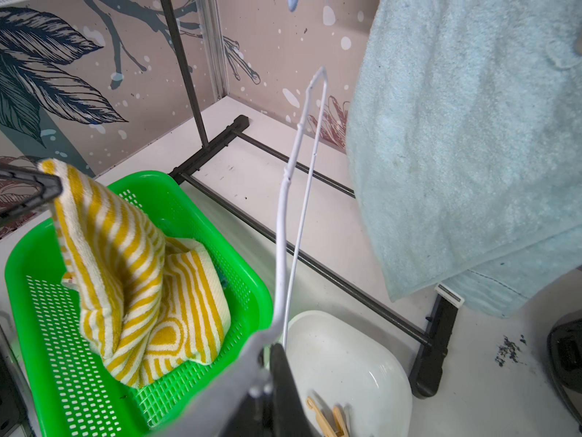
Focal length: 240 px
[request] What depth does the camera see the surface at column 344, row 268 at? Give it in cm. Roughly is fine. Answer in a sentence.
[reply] The surface at column 344, row 268 is at a depth of 46 cm.
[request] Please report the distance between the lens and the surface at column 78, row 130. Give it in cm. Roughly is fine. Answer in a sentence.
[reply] Along the camera's viewing axis, the surface at column 78, row 130 is 53 cm out.
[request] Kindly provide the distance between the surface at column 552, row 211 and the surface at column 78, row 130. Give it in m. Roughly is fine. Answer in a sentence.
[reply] A straight line from the surface at column 552, row 211 to the surface at column 78, row 130 would be 0.79 m long.
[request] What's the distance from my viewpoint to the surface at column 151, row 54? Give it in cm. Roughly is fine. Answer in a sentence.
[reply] Measured from the camera, the surface at column 151, row 54 is 59 cm away.
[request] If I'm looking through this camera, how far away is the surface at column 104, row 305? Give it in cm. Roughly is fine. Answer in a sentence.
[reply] In camera coordinates, the surface at column 104, row 305 has a depth of 25 cm.
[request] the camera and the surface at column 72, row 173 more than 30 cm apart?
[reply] No
